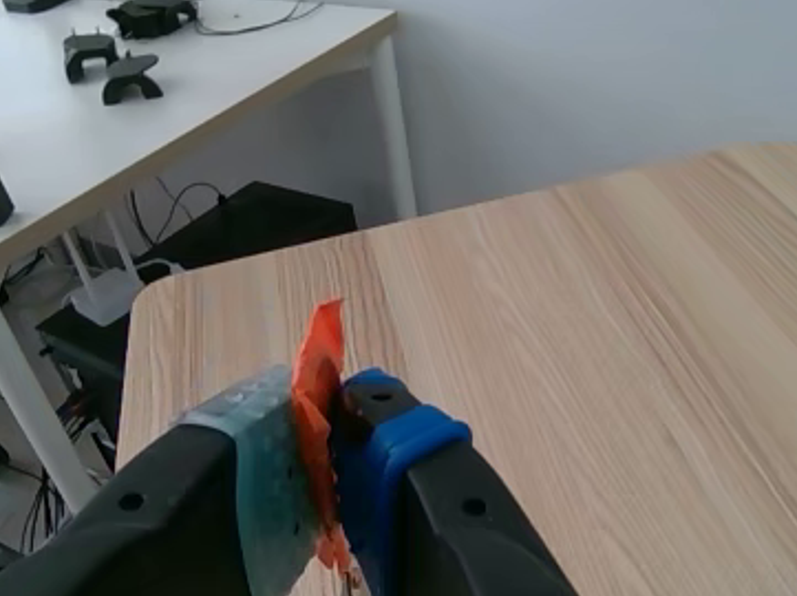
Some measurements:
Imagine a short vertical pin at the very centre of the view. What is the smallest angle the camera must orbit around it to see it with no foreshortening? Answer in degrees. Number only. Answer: 36
